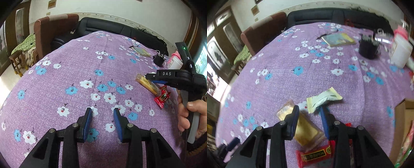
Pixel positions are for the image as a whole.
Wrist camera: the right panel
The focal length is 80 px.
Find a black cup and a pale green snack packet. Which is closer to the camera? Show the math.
Black cup: at (368, 48), depth ≈ 14.9 cm
Pale green snack packet: at (324, 99), depth ≈ 12.1 cm
Comparison: 12.1 < 14.9
Closer to the camera: pale green snack packet
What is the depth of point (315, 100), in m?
0.127
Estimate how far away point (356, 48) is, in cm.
20.3
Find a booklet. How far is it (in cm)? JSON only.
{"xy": [339, 39], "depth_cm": 23.3}
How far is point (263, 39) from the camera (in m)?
0.922
